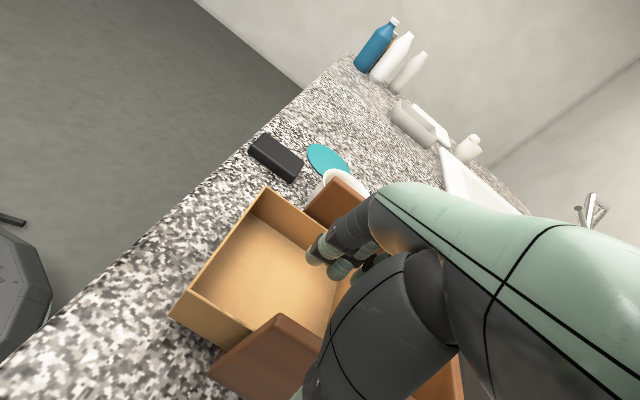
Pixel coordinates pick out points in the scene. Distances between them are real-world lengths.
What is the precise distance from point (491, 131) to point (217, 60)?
2634 millimetres

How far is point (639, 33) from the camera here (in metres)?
2.295

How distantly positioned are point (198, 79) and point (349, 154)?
6.244 ft

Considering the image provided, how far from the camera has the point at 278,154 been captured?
49.9cm

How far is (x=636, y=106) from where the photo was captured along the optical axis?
6.954 ft

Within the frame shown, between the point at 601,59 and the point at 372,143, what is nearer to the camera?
the point at 372,143

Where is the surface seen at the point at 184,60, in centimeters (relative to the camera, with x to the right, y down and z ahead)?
(-100.4, -103.4, 220.9)

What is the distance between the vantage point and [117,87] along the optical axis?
1666 mm

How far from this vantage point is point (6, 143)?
1159mm

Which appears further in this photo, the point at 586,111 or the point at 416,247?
the point at 586,111

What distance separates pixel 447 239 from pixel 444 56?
3.106m

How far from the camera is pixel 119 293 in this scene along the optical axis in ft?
0.871

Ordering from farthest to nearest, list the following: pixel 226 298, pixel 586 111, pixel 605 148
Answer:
pixel 586 111
pixel 605 148
pixel 226 298

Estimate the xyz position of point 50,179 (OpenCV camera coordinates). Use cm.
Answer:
(-106.0, -8.1, 117.2)

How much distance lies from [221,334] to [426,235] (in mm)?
224

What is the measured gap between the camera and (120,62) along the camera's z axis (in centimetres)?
180.2

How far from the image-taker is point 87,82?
5.139 feet

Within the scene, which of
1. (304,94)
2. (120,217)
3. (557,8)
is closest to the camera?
(304,94)

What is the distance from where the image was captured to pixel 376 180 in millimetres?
704

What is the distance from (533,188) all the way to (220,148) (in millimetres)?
2460

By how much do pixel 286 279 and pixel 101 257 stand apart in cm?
108.8

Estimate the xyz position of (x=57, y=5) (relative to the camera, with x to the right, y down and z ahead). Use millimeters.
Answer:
(-1575, -1167, 1788)

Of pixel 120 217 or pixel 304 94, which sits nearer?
pixel 304 94
